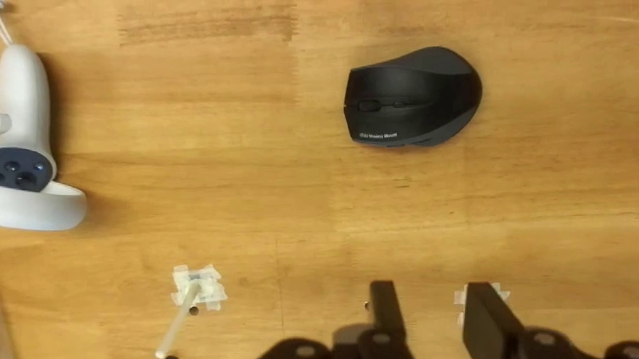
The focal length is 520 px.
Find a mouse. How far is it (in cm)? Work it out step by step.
Pixel: (412, 97)
Endpoints: (345, 121), (480, 81)
Apparent span = sqrt((480 - 345)^2 + (121 - 81)^2) = 141 px
Physical span ≈ 10.4 cm
Depth = focal length * physical span / apparent span = 520 * 10.4 / 141 = 38.4 cm
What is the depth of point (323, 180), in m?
0.44
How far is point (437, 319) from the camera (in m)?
0.48
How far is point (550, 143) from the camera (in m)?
0.42
